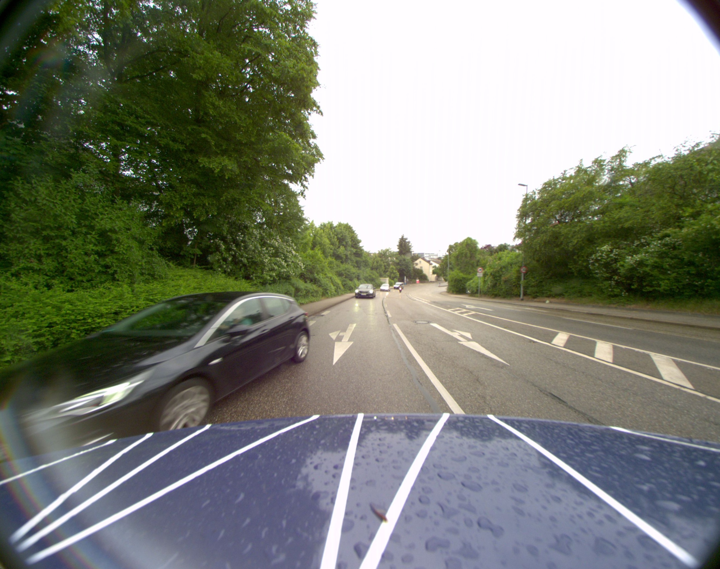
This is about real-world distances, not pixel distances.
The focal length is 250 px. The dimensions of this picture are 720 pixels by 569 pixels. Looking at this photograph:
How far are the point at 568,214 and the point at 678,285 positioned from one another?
8.89 meters

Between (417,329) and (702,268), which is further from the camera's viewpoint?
(702,268)

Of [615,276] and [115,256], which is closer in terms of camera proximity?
[115,256]

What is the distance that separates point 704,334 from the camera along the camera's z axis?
29.0ft

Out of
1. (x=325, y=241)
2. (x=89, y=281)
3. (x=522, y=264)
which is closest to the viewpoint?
(x=89, y=281)

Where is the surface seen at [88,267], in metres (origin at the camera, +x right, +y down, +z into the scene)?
(-5.78, -0.41, 5.35)

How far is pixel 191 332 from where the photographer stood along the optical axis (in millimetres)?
4279

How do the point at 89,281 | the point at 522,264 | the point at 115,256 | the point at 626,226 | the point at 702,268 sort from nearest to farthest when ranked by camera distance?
the point at 89,281 → the point at 115,256 → the point at 702,268 → the point at 626,226 → the point at 522,264

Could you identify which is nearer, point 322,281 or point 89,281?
point 89,281

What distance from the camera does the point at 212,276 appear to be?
424 inches

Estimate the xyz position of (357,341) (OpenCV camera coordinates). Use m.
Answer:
(-0.10, 1.61, 7.63)

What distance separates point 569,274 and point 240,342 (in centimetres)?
2429

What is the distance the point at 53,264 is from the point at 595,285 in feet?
79.4

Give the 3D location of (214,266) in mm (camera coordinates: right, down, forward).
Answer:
(-6356, -921, 10965)

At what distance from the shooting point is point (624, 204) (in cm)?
1453

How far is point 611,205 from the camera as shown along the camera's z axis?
14.9 meters

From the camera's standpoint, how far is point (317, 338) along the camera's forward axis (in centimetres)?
788

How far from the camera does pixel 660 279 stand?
11.8 m

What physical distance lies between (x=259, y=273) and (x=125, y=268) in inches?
224

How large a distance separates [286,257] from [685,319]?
18900 mm

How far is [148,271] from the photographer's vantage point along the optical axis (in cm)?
732

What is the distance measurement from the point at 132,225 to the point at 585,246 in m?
22.0

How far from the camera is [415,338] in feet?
25.4
